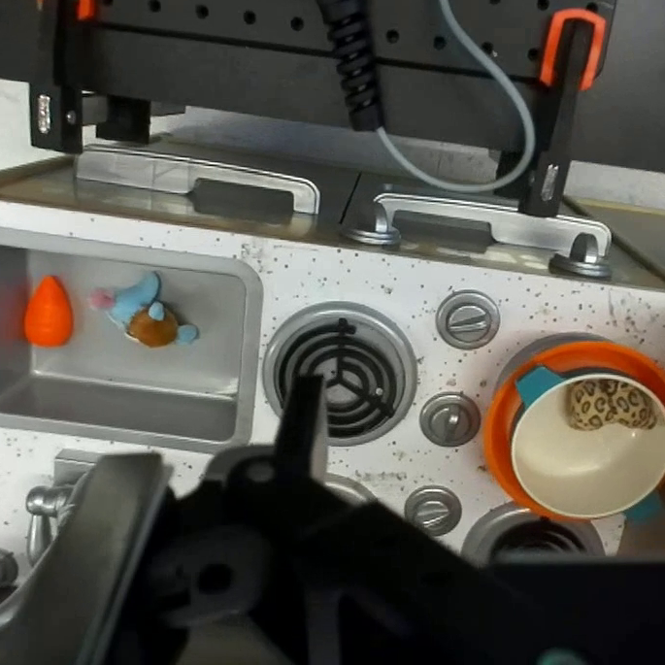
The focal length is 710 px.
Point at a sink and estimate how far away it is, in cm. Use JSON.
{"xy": [119, 408], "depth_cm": 67.8}
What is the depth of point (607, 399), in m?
0.57
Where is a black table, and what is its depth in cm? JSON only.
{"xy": [459, 83], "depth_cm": 38.8}
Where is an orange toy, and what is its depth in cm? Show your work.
Pixel: (49, 313)
Edge pixels: (49, 276), (49, 348)
Size in the image = 348 − 276 = 72 px
Actual size ≈ 6.9 cm
Distance from the camera = focal length × actual size ÷ size in the image = 710 × 6.9 ÷ 72 = 68.0 cm
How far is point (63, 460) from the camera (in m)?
0.65
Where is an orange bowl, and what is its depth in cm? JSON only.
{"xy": [501, 441], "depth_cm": 58.1}
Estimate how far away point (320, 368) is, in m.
0.62
